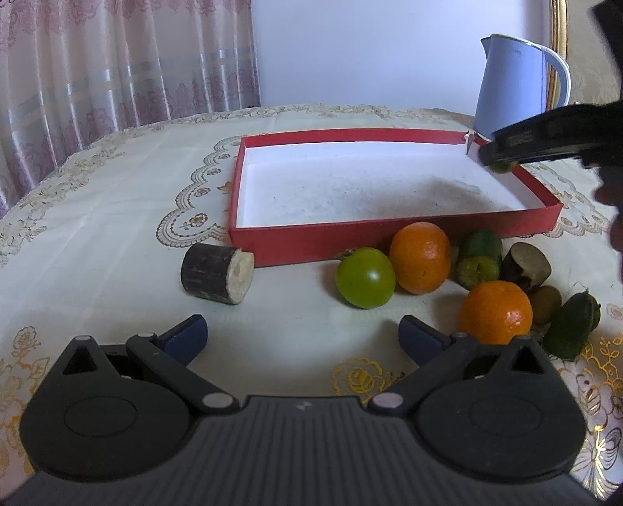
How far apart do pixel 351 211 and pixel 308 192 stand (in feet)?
0.16

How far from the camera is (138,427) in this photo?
0.04 metres

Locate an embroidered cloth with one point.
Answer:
(116, 217)

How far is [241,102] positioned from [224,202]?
1.15 m

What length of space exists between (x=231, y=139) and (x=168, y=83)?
2.056 ft

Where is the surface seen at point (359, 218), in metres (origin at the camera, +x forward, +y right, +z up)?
(0.235, 0.046, 0.023)

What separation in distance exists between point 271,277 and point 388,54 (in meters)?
1.11

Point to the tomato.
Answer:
[501, 167]

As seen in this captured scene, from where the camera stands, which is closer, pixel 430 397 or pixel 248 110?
pixel 430 397

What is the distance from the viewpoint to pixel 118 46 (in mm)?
596

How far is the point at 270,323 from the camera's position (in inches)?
6.31

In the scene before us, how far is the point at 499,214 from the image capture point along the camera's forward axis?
0.608ft

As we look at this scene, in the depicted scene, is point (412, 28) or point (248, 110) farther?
point (412, 28)

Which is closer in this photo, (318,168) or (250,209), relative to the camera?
(250,209)

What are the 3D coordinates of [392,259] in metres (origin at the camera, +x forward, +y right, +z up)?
(0.165, 0.052, -0.007)

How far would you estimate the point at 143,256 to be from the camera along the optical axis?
0.21 metres

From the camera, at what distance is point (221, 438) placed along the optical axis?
1.83 inches

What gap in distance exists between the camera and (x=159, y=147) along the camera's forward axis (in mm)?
430

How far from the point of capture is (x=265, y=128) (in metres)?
0.46
